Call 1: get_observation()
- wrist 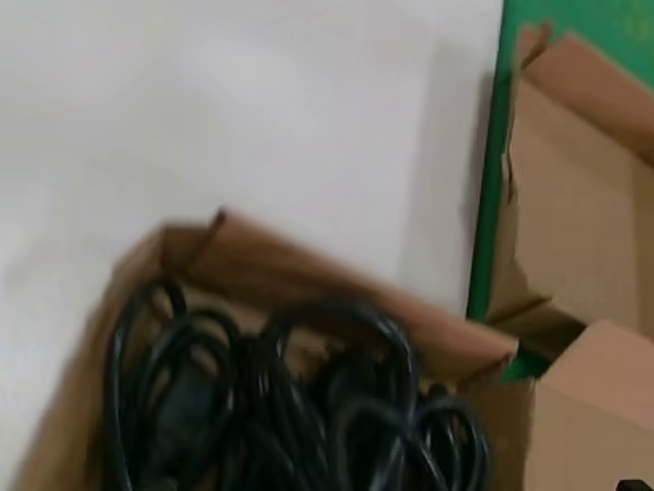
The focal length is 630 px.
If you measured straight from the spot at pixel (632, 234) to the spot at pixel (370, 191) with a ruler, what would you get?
248 millimeters
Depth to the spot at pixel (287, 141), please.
383 millimeters
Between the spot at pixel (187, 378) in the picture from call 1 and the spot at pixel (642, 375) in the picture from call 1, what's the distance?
257 millimeters
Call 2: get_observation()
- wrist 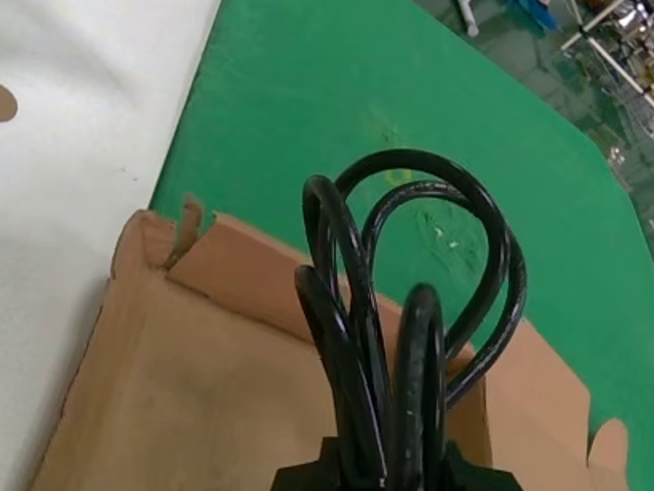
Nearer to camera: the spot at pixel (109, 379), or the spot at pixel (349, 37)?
the spot at pixel (109, 379)
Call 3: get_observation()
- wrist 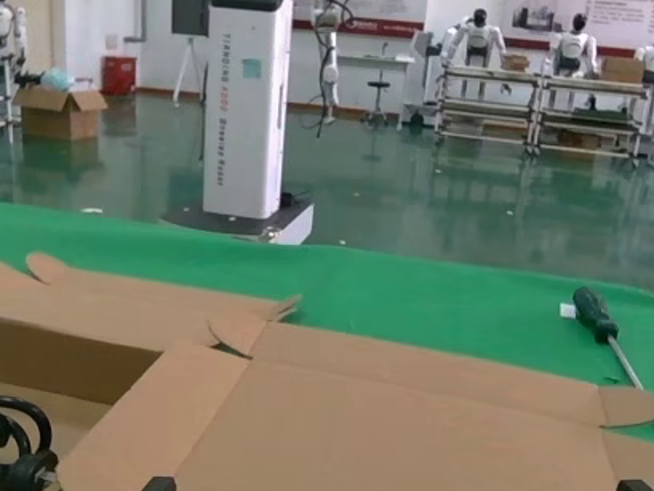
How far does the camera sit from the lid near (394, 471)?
369 millimeters
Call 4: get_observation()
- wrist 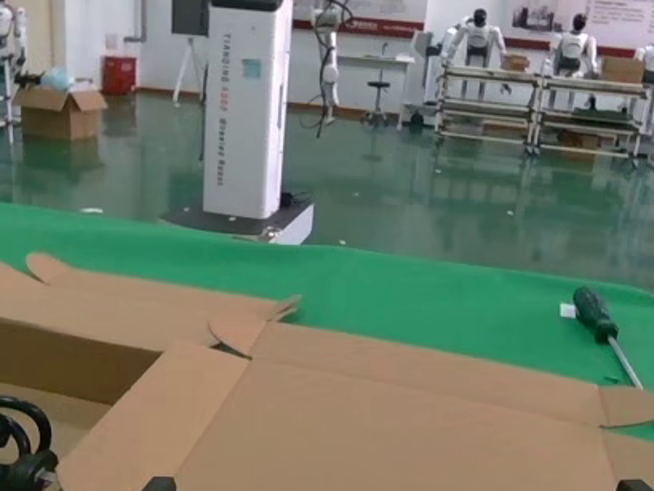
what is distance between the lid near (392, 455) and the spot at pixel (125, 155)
4680 millimeters
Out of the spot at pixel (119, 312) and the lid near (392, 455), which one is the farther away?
the spot at pixel (119, 312)
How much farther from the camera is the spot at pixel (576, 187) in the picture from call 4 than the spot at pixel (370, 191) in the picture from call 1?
4338 millimeters
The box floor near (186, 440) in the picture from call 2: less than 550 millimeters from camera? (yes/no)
yes
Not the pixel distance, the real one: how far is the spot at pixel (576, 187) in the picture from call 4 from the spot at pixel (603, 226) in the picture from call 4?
918 millimeters
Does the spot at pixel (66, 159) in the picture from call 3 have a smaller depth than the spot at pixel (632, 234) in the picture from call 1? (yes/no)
no
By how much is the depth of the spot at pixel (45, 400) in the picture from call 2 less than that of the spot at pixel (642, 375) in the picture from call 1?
97 millimeters
